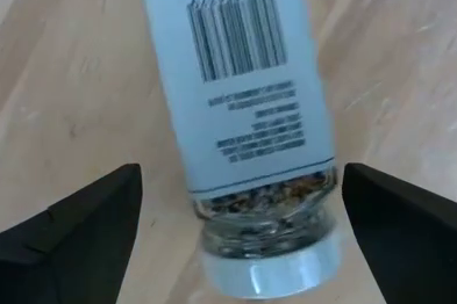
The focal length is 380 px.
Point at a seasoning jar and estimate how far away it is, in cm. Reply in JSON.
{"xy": [235, 49], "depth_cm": 9.6}
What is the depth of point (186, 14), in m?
0.094
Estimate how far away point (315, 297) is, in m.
0.151
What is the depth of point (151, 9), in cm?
9.4
